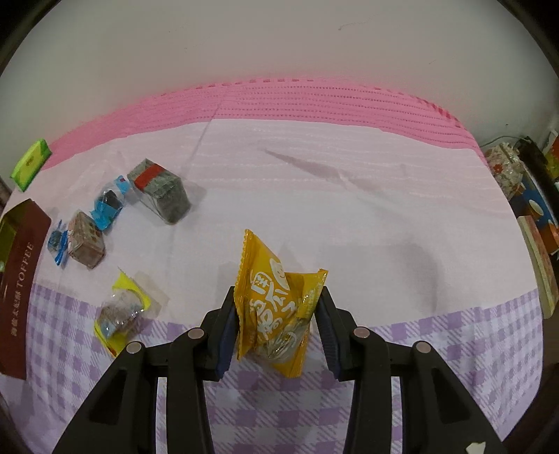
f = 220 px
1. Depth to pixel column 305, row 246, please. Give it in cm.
16 cm
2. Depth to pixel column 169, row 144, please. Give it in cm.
23 cm
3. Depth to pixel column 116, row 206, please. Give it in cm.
17 cm
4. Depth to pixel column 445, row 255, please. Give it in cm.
15 cm
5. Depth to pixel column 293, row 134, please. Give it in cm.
23 cm
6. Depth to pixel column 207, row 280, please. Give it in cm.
14 cm
